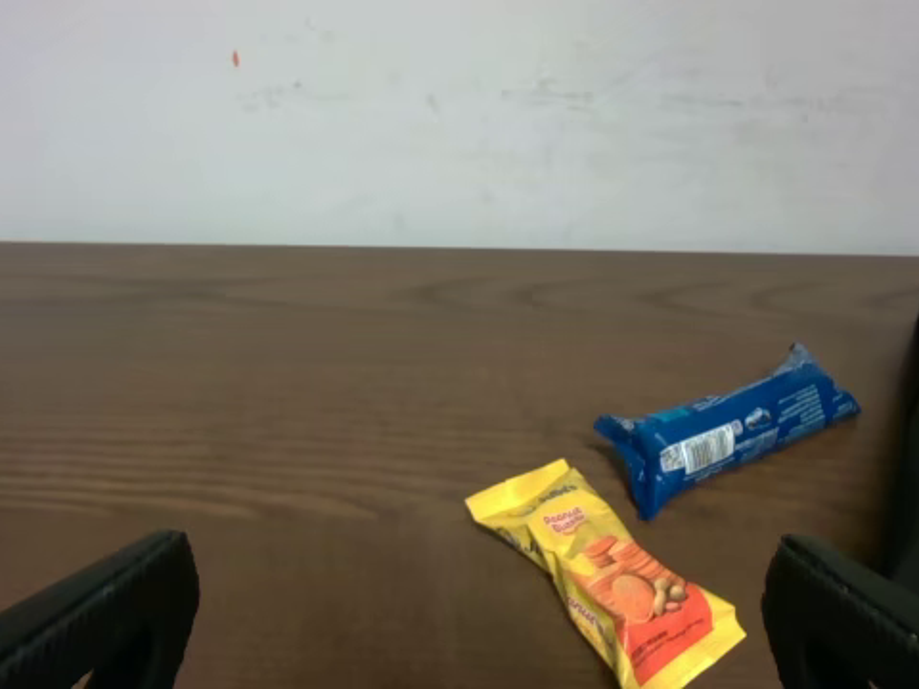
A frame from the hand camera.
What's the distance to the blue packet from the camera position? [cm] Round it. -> It's about 32 centimeters away.
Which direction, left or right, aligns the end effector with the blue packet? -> Should be right.
